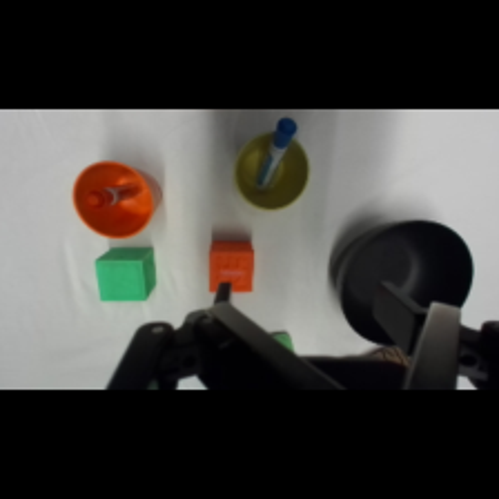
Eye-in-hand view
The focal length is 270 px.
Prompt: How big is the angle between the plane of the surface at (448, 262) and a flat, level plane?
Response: 59°

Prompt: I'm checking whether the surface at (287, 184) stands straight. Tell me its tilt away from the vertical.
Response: 15°

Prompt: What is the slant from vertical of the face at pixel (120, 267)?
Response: 87°

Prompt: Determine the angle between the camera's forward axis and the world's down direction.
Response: 16°

